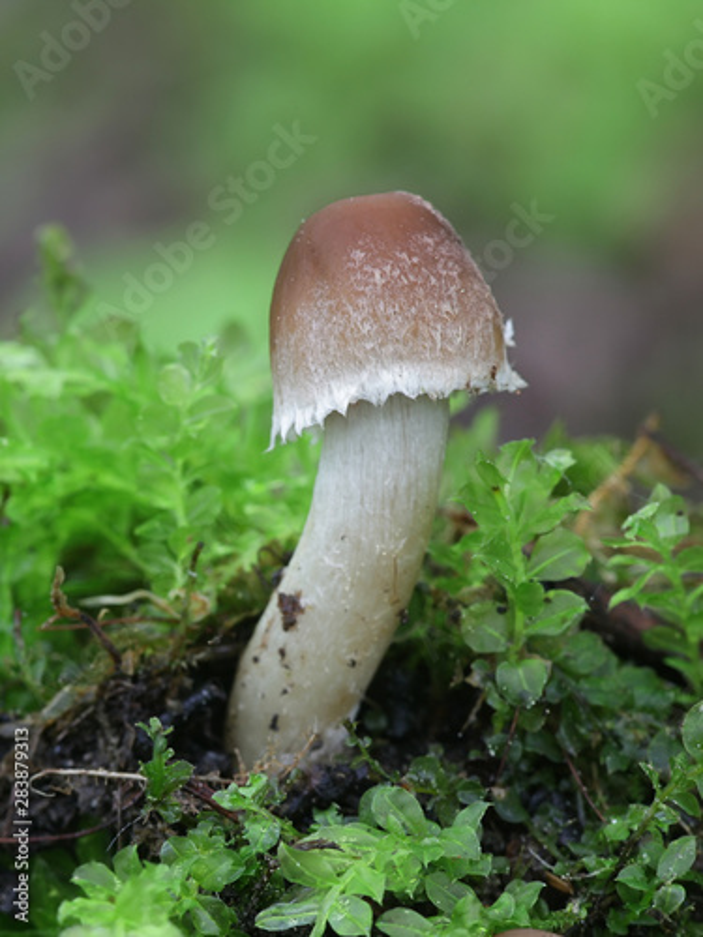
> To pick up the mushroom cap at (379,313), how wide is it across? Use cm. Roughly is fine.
2 cm.
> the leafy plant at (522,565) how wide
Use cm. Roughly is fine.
1 cm.
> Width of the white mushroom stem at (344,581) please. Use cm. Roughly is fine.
1 cm.
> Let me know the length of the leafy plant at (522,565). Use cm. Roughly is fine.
2 cm.
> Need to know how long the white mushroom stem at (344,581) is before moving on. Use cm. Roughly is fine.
4 cm.
